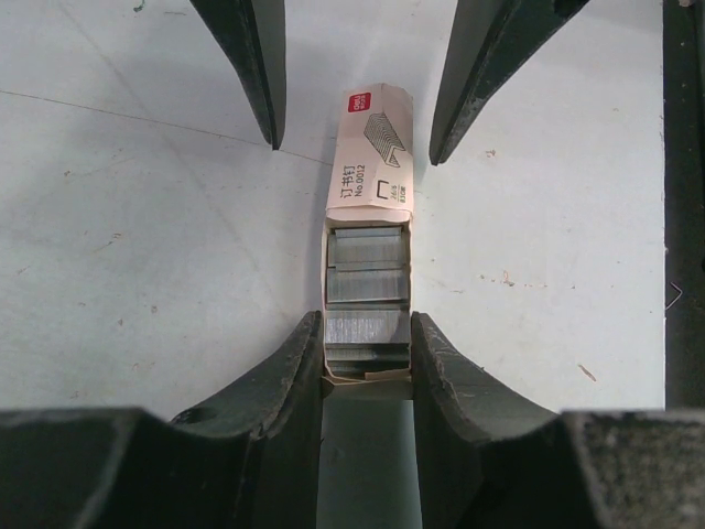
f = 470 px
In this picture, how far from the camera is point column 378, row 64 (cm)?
21.5 cm
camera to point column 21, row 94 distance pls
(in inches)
8.0 in
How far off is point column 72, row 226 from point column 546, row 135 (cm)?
18.9 cm
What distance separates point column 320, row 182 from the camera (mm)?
184 mm
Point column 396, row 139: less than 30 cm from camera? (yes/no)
yes
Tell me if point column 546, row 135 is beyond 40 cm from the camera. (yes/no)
no
